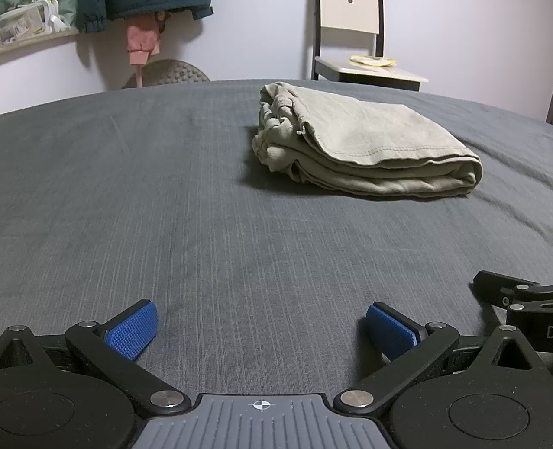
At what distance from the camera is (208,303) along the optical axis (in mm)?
175

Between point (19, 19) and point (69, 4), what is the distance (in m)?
0.219

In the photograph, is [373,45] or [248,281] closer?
[248,281]

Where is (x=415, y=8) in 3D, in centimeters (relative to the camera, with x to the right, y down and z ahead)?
(80.3, -121.1, 139.2)

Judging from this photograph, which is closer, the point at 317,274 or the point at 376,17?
the point at 317,274

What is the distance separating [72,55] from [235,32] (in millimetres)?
813

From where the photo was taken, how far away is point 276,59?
1551mm

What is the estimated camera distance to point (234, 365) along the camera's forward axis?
5.69 inches

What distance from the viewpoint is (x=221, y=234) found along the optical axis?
227 millimetres

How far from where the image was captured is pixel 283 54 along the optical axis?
1.537 m

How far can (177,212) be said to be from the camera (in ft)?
0.806

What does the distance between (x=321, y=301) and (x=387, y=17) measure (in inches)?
71.41

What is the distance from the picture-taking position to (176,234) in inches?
8.83

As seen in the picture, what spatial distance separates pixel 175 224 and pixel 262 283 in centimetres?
8.7

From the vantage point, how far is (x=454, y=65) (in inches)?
62.71

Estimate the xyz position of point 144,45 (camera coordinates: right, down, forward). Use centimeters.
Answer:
(-55.6, -78.1, 115.3)

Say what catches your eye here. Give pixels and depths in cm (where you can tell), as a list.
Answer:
- folded khaki trousers [366,144]
- grey bedsheet [89,209]: 24.6 cm

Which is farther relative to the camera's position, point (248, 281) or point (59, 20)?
point (59, 20)
